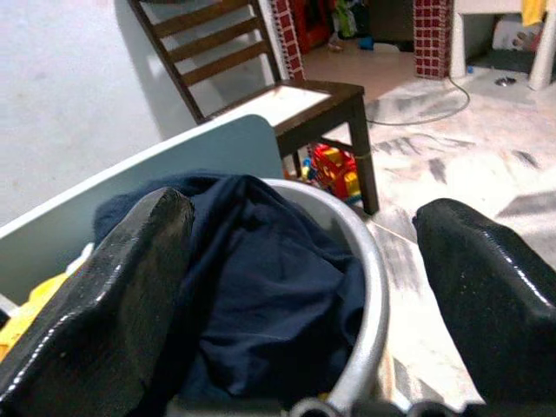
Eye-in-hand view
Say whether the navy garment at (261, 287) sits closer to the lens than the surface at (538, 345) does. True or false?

False.

